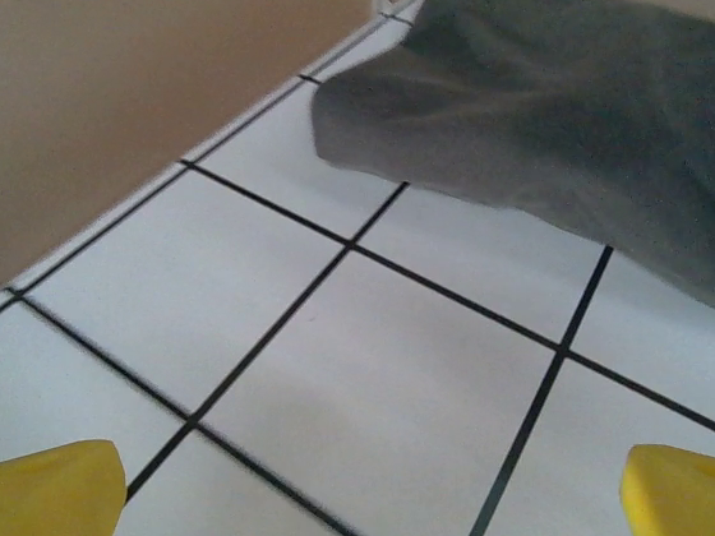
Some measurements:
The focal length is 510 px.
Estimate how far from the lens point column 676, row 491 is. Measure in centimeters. 7.8 centimeters
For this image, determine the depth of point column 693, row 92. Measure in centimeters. 24.6 centimeters
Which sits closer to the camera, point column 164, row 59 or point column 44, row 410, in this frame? Point column 44, row 410
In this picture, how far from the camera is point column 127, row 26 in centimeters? 25.6 centimeters
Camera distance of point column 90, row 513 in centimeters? 8.4 centimeters
